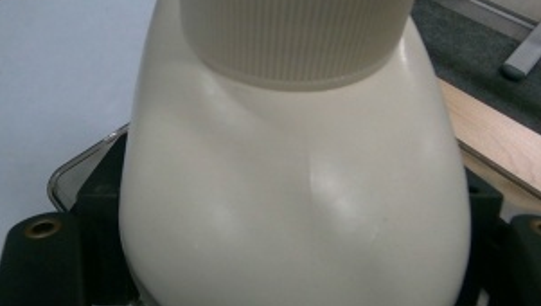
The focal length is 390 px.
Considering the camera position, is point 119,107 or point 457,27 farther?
point 457,27

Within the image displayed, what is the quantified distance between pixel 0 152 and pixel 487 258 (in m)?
0.29

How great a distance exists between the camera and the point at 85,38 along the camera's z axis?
317mm

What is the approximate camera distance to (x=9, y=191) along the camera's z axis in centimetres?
24.0

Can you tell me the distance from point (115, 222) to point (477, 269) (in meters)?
0.07

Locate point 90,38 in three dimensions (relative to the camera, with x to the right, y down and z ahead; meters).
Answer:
(-0.155, -0.098, 0.318)

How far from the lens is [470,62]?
1.26 m

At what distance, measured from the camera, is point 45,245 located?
63 millimetres

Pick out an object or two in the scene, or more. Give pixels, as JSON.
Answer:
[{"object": "cream bottle", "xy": [293, 211]}]

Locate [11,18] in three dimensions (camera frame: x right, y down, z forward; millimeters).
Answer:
(-232, -120, 322)

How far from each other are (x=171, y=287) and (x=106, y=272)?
2.2cm

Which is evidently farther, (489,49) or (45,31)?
(489,49)

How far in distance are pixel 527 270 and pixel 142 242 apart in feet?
0.20

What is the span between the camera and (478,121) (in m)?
0.33

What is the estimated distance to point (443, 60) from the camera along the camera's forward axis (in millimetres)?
1252

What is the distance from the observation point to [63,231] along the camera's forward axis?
67 mm

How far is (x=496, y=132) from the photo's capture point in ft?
1.07
